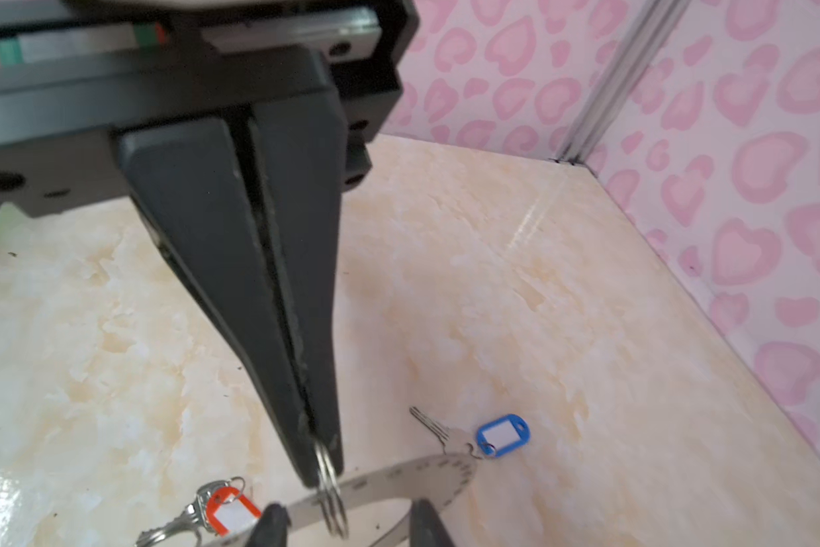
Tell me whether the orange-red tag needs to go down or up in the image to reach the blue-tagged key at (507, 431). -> Up.
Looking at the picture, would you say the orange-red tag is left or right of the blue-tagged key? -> Left.
